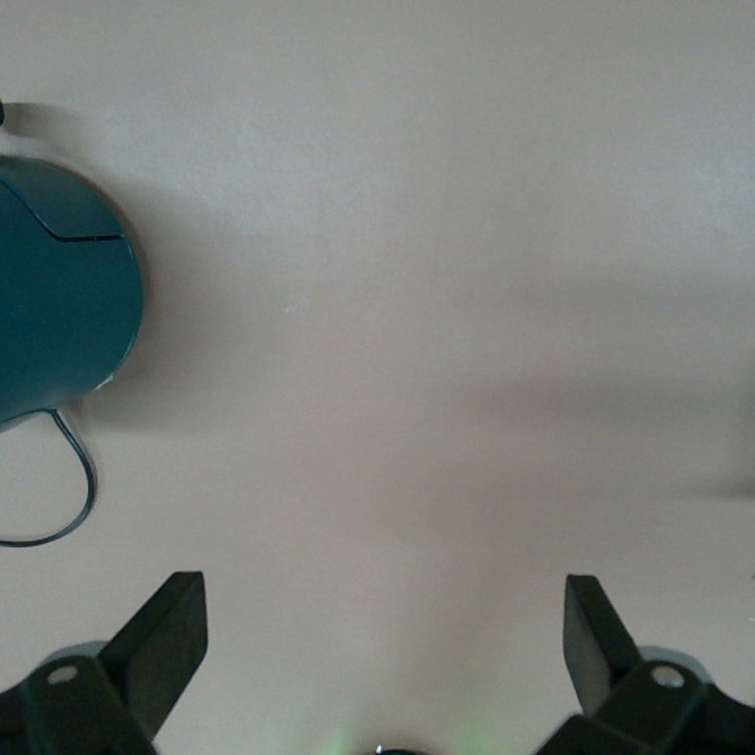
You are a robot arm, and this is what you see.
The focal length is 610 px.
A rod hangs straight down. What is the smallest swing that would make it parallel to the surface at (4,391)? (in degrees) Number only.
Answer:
0
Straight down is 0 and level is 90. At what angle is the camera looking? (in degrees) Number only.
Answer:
15
